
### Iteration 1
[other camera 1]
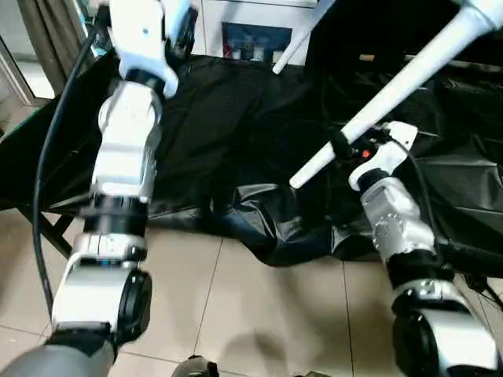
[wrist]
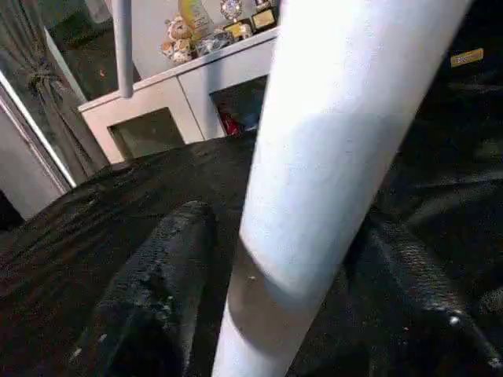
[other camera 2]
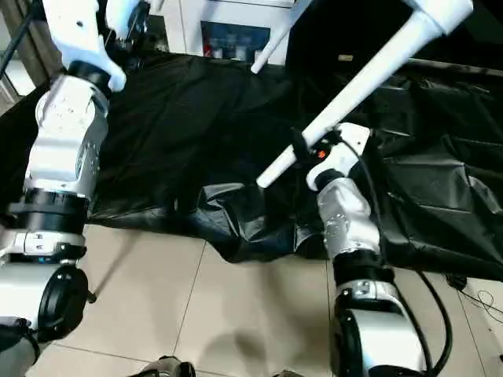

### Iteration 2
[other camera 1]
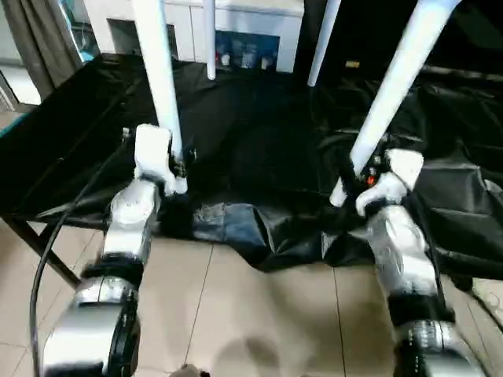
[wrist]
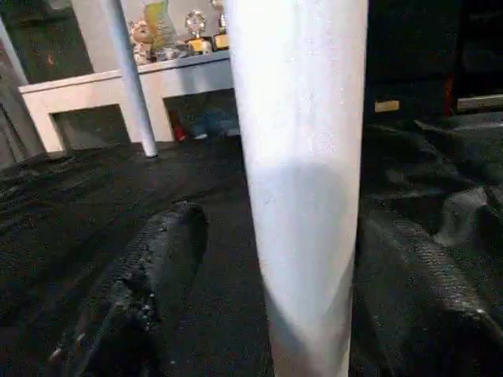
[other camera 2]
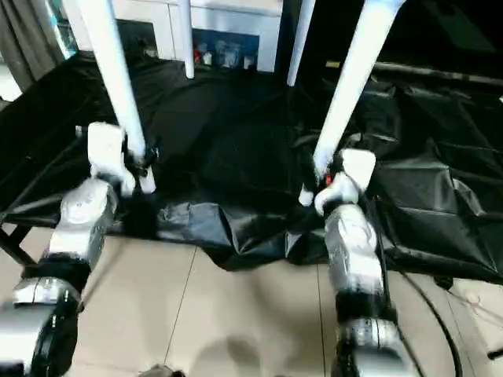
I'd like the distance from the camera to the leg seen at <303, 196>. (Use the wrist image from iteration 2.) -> About 7 centimeters.
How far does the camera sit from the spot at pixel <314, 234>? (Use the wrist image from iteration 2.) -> That's 8 centimeters.
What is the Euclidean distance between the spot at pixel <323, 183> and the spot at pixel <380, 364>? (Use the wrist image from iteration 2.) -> Best guess: 14 centimeters.
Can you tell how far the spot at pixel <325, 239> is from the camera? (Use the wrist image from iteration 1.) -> Roughly 8 centimeters from the viewpoint.
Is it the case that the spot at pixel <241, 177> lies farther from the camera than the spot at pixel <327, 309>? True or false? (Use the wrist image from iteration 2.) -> True
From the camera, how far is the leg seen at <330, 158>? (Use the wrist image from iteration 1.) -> Around 7 centimeters.
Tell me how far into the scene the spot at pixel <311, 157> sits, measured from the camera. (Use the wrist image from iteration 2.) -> The camera is 7 centimeters from the spot at pixel <311, 157>.
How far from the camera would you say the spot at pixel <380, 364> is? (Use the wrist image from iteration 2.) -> 16 centimeters from the camera.
